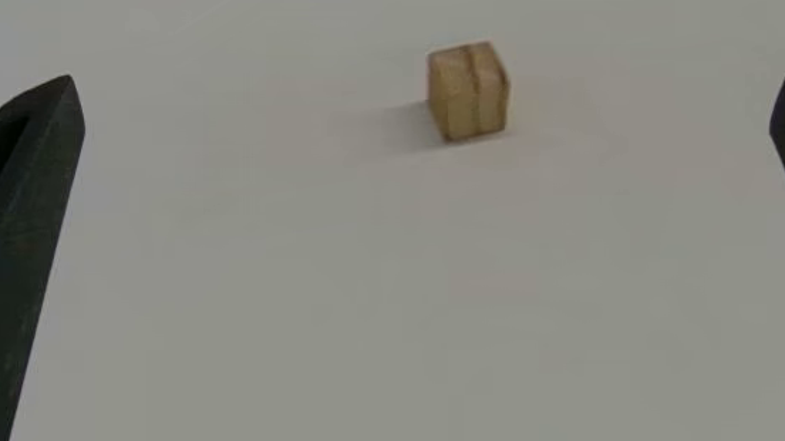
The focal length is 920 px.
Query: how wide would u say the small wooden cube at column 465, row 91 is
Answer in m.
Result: Approximately 0.033 m
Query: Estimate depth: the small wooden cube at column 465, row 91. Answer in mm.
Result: Approximately 342 mm
